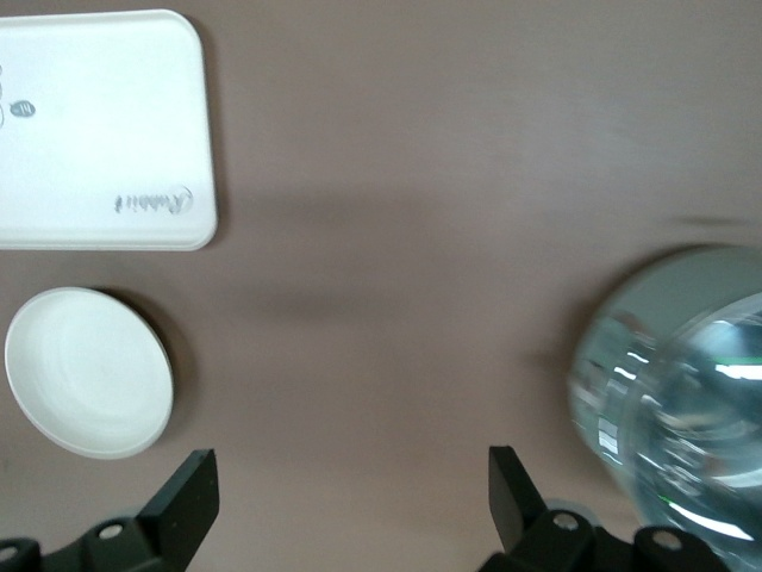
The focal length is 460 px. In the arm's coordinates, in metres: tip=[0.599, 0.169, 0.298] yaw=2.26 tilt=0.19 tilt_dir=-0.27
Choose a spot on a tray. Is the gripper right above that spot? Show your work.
Tray: at (102, 131)
Going straight down, the gripper lands at: (416, 282)
Offset right in the image ≈ -0.307 m
Offset up in the image ≈ 0.147 m
Image right, in the arm's axes = (cos(yaw), sin(yaw)) = (cos(2.26), sin(2.26)) = (-0.636, 0.772)
Image up, in the arm's axes = (-sin(yaw), cos(yaw)) = (-0.772, -0.636)
Move = offset right × image right + offset up × image up = -0.307 × (-0.636, 0.772) + 0.147 × (-0.772, -0.636) = (0.082, -0.330) m
New position = tip + move = (0.599, 0.169) + (0.082, -0.330) = (0.681, -0.161) m
Length of the move = √(0.082² + (-0.330)²) = 0.340 m
Lined up (within 0.02 m)? 0.340 ≥ 0.02, so no
